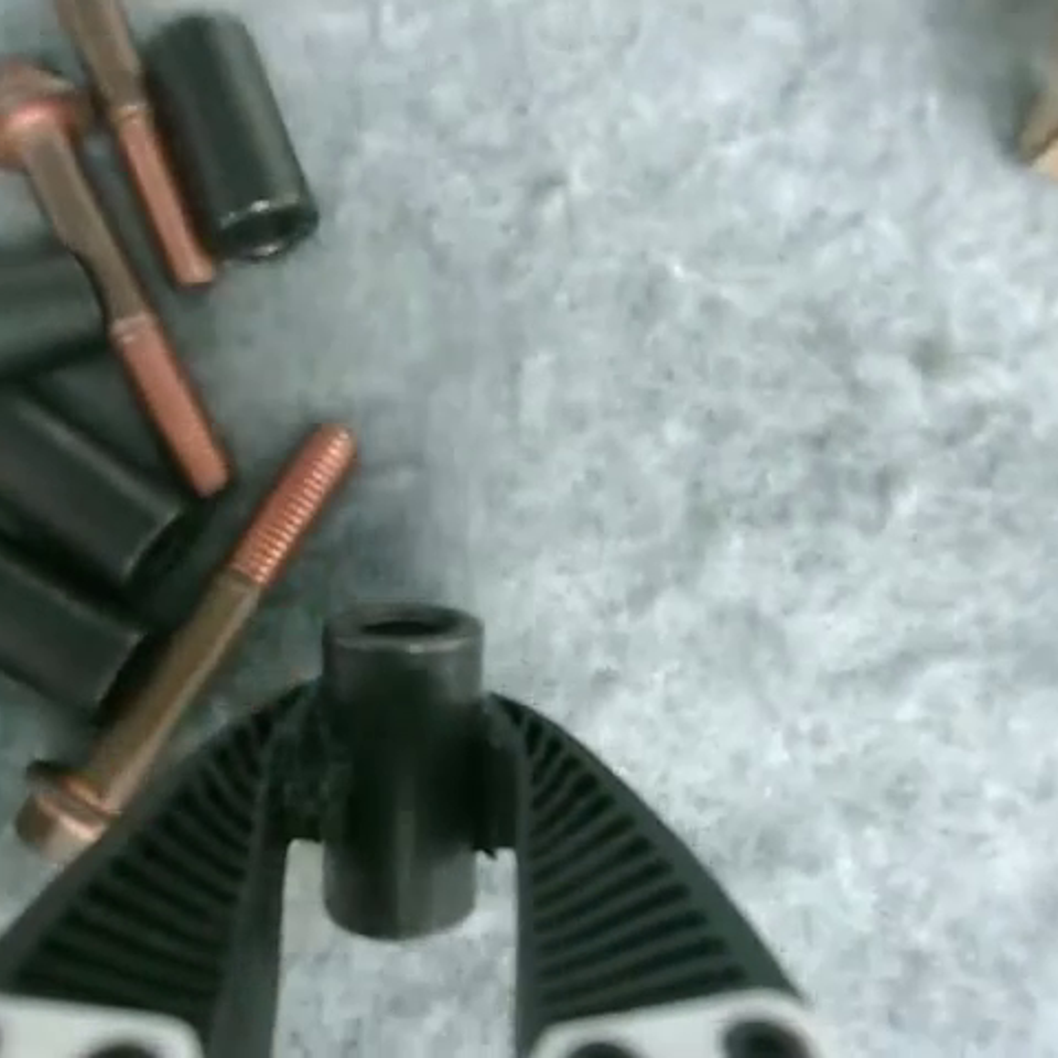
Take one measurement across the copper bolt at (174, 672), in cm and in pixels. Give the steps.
Real span ≈ 7.0 cm
Edge pixels: (31, 843), (354, 458)
Span in the image = √((354 - 31)² + (843 - 458)²) = 503 px
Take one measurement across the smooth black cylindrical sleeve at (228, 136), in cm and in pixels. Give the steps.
Real span ≈ 1.8 cm
Edge pixels: (173, 157), (280, 117)
Span in the image = √((280 - 173)² + (157 - 117)²) = 114 px
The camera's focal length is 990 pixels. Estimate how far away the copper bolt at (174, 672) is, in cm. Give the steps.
Depth = focal length × real span / span in the image = 990 × 7.0 / 503 = 13.8 cm
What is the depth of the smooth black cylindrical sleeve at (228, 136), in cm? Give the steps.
Depth = focal length × real span / span in the image = 990 × 1.8 / 114 = 15.6 cm
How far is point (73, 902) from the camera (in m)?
0.085
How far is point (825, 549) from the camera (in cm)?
15.4
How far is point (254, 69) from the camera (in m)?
0.153
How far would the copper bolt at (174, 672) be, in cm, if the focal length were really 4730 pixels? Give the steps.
Depth = focal length × real span / span in the image = 4730 × 7.0 / 503 = 65.8 cm
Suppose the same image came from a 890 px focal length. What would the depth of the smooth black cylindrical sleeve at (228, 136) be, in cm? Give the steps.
Depth = focal length × real span / span in the image = 890 × 1.8 / 114 = 14.1 cm
